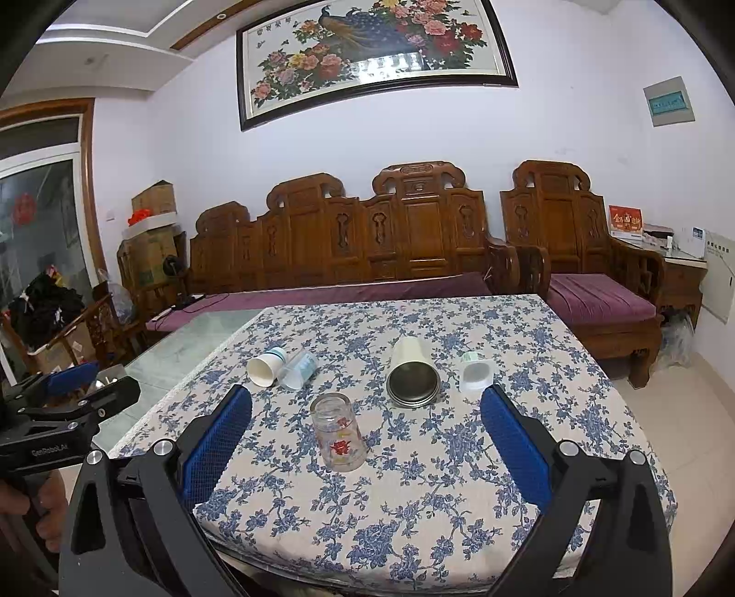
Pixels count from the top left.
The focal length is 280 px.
Query: Suppose the white paper cup near (264, 368) was accidentally set down in the steel-lined cup near (412, 380)'s spot. To return it, should it go left or right in this view?
A. left
B. right
Result: A
Query: If a cursor moved straight across the picture from left to right, would it pass the white paper cup near (264, 368) before the steel-lined cup near (412, 380)?
A. no
B. yes
Result: B
